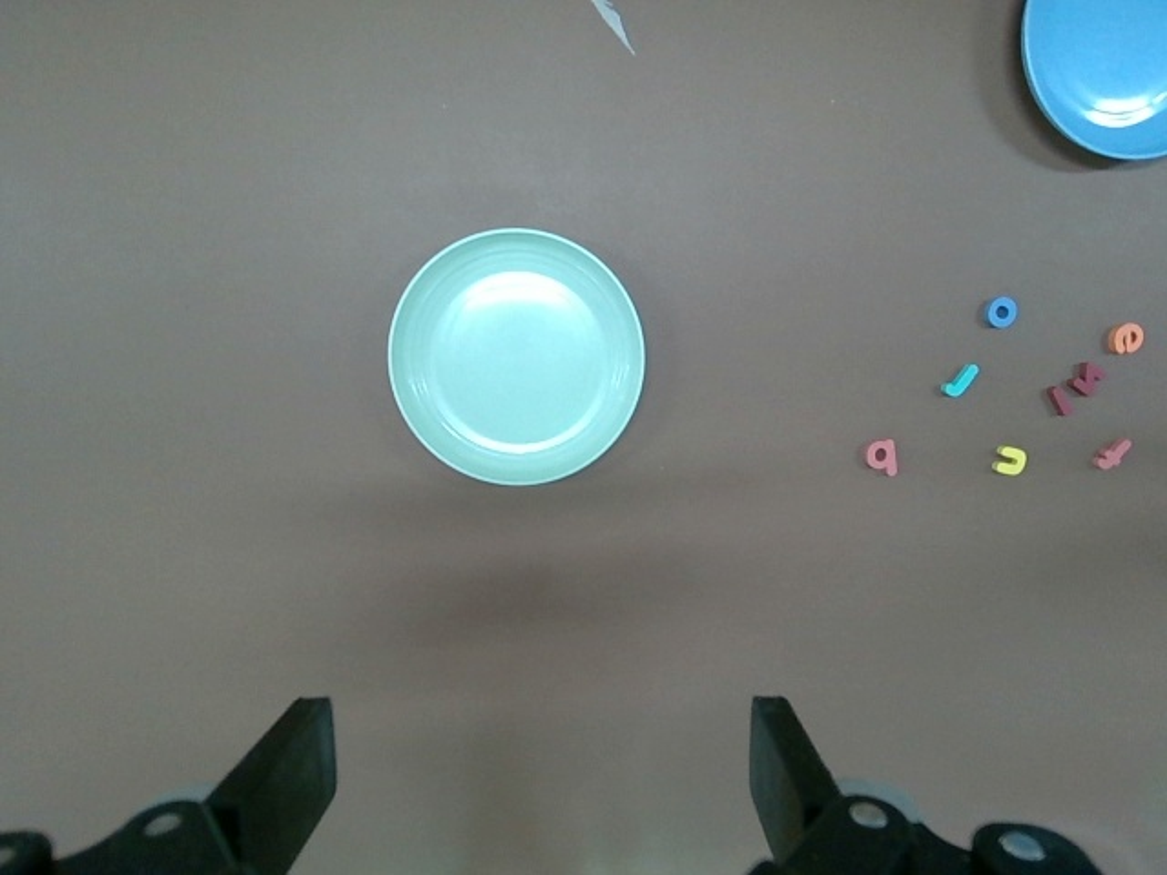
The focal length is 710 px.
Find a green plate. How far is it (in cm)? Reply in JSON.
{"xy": [516, 341], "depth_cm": 56.5}
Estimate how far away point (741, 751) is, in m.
0.65
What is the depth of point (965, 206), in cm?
57.5
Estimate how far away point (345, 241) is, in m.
0.55
